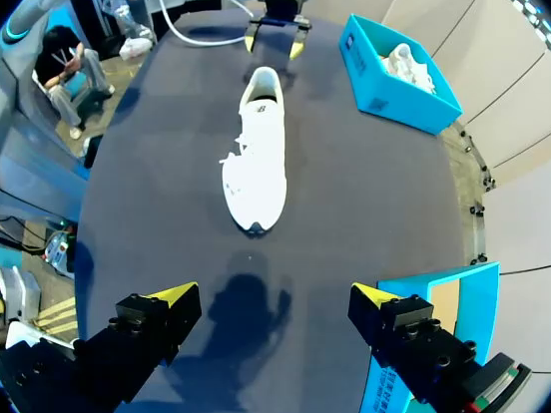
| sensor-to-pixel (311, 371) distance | 0.30 m |
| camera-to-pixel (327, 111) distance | 0.45 m |
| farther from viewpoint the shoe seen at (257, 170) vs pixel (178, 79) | pixel (178, 79) |
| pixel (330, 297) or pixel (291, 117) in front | pixel (330, 297) |
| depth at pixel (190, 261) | 0.33 m |
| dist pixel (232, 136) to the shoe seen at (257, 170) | 0.15 m |
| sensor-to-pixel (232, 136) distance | 0.41 m |
